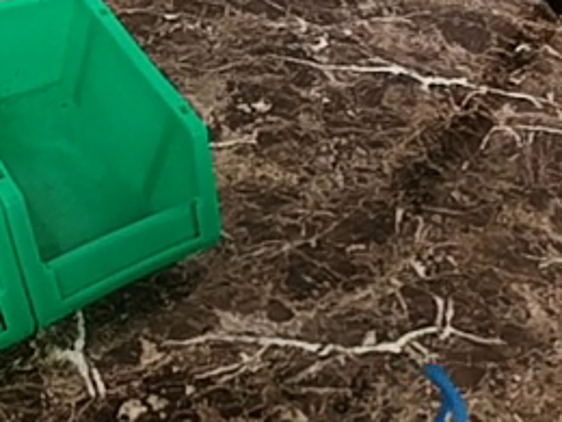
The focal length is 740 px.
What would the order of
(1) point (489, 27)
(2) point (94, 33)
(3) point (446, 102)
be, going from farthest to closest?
(1) point (489, 27), (3) point (446, 102), (2) point (94, 33)

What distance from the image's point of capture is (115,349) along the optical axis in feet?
1.28

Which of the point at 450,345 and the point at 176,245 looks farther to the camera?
the point at 450,345

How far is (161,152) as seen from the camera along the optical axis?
42.1 centimetres

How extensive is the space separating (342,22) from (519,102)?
0.602ft

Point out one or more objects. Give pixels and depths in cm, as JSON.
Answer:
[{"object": "marble table", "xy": [407, 169], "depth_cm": 55.7}]

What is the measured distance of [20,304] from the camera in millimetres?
340

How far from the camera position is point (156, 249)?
1.294 feet

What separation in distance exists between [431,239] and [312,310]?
12.1 centimetres

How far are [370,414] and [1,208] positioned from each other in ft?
0.77

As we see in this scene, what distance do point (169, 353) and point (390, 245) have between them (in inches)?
7.02

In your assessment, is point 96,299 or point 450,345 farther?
point 450,345

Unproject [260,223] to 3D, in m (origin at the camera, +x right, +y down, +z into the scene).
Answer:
(-0.013, 0.008, 0.476)

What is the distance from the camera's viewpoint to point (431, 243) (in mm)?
516

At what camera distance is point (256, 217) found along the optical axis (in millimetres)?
478

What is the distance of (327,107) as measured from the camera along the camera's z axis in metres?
0.57

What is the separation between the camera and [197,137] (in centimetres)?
39.7

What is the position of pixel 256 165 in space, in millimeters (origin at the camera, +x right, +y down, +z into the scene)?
(-17, -31, 504)
